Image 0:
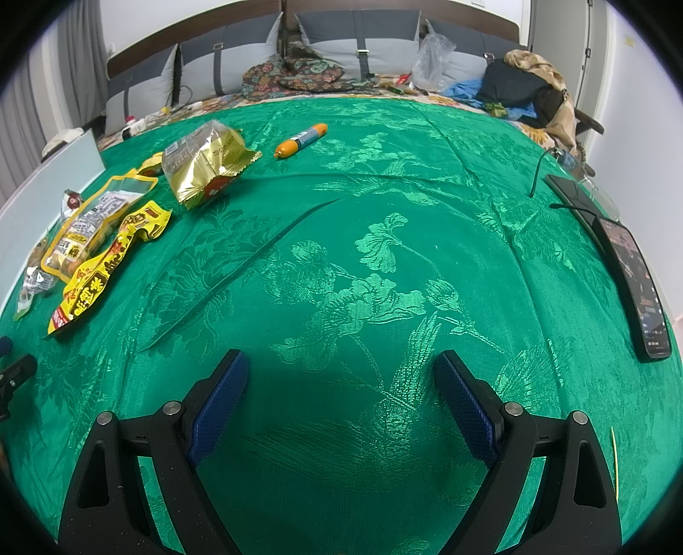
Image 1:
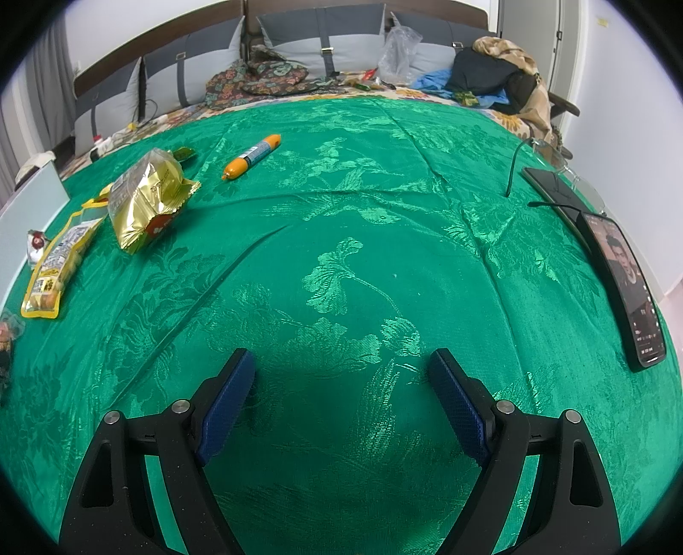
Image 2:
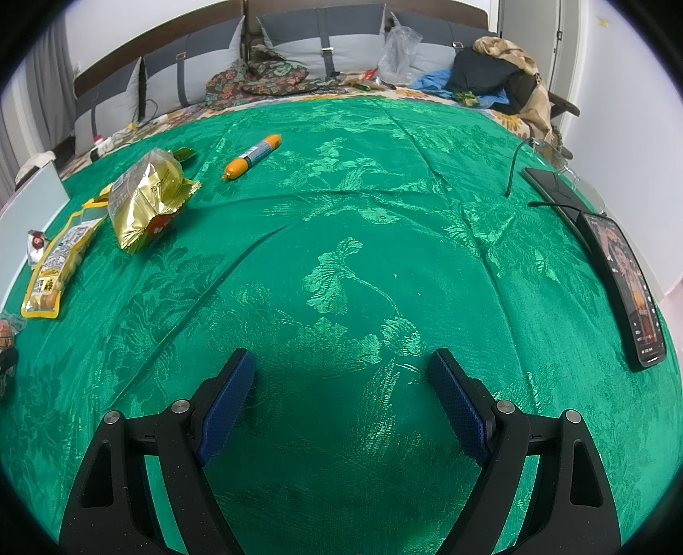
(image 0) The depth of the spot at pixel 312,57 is 85 centimeters.
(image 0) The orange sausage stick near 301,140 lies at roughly 26 centimeters from the camera.
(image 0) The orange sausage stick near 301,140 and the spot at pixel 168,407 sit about 28 centimeters from each other.
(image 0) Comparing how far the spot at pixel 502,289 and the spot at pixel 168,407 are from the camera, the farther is the spot at pixel 502,289.
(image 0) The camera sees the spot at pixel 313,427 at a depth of 10 centimeters.
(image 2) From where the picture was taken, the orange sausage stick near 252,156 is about 24 centimeters away.
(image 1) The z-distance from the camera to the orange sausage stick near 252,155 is 24 centimeters.
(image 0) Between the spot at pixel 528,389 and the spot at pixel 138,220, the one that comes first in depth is the spot at pixel 528,389.
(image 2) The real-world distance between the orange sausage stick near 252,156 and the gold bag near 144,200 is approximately 13 centimeters.
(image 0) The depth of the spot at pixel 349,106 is 40 centimeters.
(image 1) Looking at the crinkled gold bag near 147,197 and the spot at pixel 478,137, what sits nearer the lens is the crinkled gold bag near 147,197.
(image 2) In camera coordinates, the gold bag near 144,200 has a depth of 14 centimeters.
